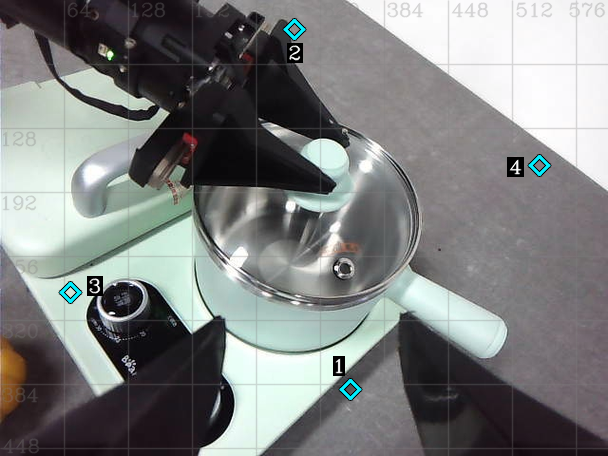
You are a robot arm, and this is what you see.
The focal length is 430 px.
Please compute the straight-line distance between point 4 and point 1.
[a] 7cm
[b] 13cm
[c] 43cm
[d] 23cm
c
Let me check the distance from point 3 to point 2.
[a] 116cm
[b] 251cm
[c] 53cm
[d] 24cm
c
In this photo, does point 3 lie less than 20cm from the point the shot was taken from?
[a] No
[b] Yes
a
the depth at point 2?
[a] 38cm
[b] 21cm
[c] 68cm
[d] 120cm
c
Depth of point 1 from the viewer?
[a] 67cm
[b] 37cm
b
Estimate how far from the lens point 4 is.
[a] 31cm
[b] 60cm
b
